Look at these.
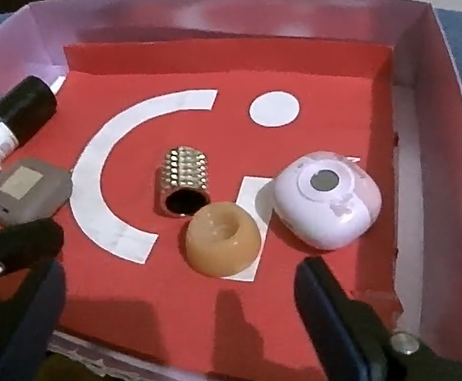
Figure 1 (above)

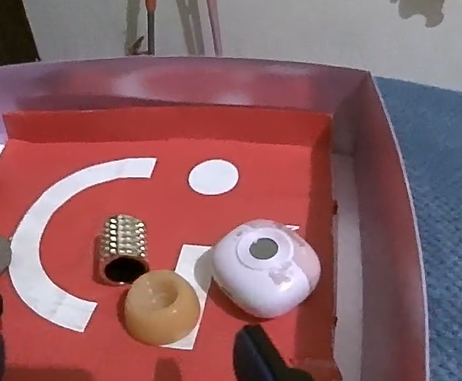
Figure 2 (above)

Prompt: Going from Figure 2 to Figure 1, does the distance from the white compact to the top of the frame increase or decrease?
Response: decrease

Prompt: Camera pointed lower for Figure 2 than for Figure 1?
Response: no

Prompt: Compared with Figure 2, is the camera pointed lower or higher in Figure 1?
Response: lower

